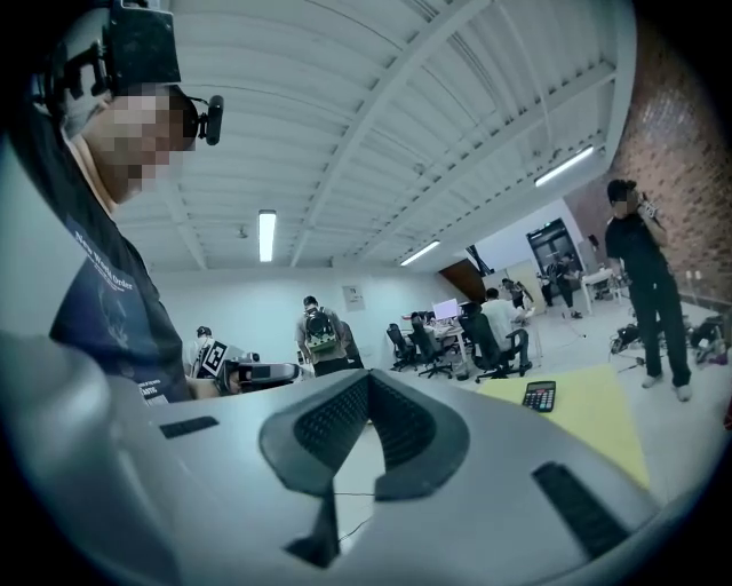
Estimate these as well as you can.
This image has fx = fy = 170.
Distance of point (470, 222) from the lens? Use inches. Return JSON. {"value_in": 131.6}
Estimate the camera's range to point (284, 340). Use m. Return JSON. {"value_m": 2.965}
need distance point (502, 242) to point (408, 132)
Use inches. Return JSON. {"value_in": 280.1}
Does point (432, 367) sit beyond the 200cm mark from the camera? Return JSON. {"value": true}
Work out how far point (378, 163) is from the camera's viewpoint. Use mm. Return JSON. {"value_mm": 1805}
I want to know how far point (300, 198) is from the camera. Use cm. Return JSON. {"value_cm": 207.1}
